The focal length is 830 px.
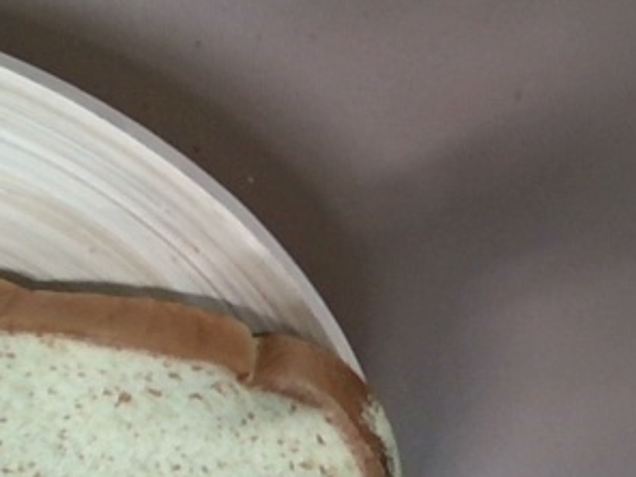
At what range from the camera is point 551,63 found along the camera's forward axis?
0.213 metres

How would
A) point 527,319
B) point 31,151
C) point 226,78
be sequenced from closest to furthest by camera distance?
1. point 31,151
2. point 226,78
3. point 527,319

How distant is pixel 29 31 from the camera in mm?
219

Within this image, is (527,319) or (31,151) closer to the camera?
(31,151)

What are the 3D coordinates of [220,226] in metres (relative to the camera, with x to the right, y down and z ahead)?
(-0.023, -0.003, 0.198)

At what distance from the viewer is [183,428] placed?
0.206 meters

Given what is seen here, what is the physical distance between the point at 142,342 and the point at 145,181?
0.038 meters

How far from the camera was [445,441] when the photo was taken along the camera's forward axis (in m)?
0.266

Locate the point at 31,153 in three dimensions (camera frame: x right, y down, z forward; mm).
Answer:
(-67, -20, 199)

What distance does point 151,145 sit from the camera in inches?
7.51

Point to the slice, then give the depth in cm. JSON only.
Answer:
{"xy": [145, 471], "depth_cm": 21.8}

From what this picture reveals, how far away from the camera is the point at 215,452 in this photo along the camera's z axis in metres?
0.207

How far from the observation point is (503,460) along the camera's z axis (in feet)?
0.879

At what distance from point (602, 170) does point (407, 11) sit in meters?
0.070

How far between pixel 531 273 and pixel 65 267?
12.8cm

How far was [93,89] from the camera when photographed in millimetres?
225

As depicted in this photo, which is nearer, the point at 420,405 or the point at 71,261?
the point at 71,261

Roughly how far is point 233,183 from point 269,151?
14 mm
